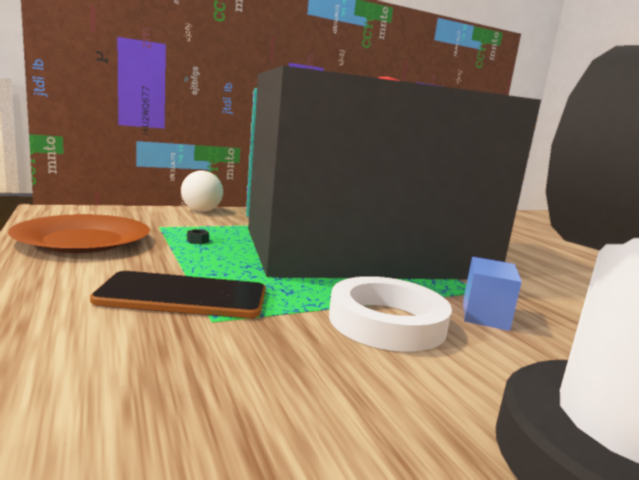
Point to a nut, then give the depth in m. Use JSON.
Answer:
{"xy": [198, 236], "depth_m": 0.596}

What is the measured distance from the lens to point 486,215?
55.8 centimetres

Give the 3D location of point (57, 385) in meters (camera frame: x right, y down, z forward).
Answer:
(-0.165, 0.092, 0.294)

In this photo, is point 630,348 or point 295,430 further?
point 295,430

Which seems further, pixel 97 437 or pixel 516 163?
pixel 516 163

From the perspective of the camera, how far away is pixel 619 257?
23.1cm

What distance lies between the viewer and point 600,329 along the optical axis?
0.240 metres

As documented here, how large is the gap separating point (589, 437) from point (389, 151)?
335 millimetres

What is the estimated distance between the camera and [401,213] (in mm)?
530

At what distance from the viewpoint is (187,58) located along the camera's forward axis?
970 millimetres

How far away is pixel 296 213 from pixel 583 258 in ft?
1.687

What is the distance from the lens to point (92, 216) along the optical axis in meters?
0.627

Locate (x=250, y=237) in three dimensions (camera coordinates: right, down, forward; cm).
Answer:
(-9.8, -0.4, 65.6)

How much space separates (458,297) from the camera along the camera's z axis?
1.702 feet

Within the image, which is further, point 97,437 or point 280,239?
point 280,239

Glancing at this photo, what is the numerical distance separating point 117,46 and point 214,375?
821 mm

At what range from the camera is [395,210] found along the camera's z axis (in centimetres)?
52.7

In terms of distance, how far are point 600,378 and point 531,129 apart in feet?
1.229
